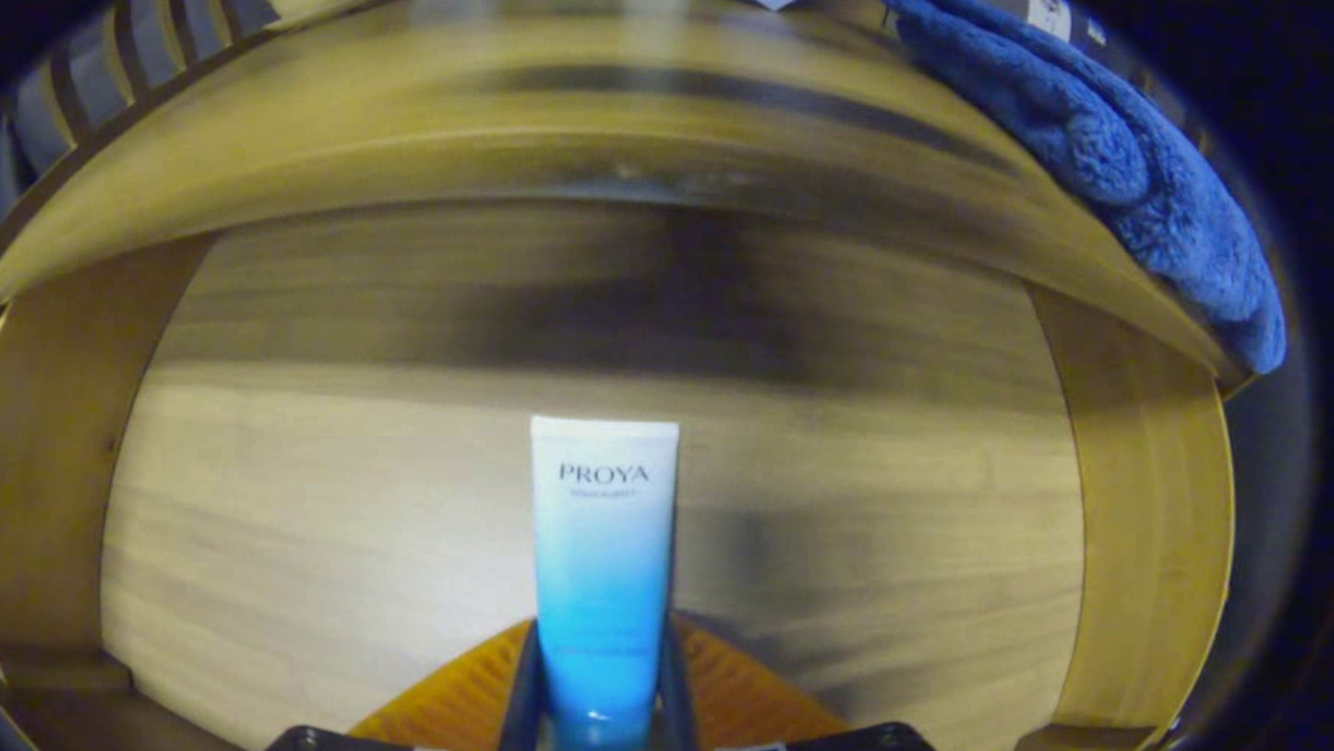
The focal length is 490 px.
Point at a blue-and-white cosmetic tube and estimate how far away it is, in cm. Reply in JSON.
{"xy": [603, 459], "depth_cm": 11.2}
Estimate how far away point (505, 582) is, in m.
0.152
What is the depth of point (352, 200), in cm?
6.9
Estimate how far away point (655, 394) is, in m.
0.179
